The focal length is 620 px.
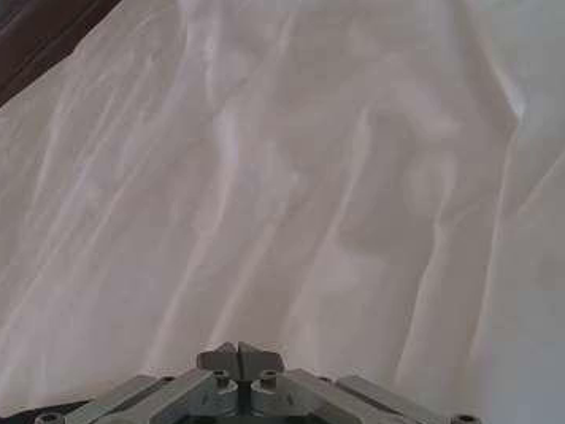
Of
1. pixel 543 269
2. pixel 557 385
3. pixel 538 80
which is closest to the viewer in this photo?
pixel 557 385

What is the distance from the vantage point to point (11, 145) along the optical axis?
1024mm

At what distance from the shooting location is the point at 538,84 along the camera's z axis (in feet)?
1.15

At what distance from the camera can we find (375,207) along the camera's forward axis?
0.36m

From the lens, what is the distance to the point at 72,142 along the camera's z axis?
2.676 feet

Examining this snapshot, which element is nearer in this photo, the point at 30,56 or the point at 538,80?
the point at 538,80

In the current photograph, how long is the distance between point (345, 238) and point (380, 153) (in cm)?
6.4

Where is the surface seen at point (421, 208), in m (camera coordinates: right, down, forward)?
(0.072, -0.001, 0.338)

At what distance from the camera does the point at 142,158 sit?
61.4 cm

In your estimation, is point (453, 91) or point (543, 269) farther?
point (453, 91)

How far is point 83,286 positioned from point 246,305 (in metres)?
0.20

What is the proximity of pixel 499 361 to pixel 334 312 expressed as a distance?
9.9 centimetres

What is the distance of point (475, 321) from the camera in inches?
10.50

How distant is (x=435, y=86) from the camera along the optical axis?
1.328 feet

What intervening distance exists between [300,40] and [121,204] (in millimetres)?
220

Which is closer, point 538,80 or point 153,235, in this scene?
point 538,80

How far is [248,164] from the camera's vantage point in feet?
1.54

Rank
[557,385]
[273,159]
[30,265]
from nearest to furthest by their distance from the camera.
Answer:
1. [557,385]
2. [273,159]
3. [30,265]

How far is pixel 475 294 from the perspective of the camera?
0.28 meters

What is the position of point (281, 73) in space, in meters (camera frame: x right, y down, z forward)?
(-0.002, -0.117, 0.535)

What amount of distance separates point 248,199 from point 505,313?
0.23 m

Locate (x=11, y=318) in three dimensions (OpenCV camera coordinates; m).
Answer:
(-0.253, 0.100, 0.555)

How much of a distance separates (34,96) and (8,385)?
89.3cm
